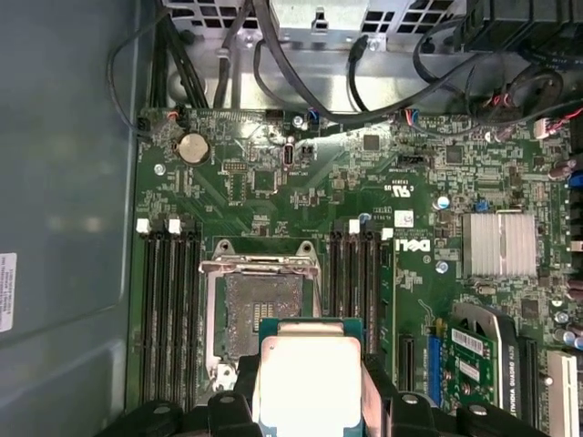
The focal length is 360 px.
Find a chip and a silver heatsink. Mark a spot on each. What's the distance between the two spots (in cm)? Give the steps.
Chip: pixel (371, 141), depth ~ 25.1 cm
Silver heatsink: pixel (498, 240), depth ~ 23.9 cm
Offset in the image plane ~ 10.7 cm
Depth offset = 25.1 - 23.9 = 1.2 cm
Distance = sqrt(offset in the image plane**2 + depth offset**2) = sqrt(10.7**2 + 1.2**2) = 10.8 cm
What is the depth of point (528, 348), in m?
0.23
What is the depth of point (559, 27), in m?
0.19
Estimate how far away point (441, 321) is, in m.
0.23
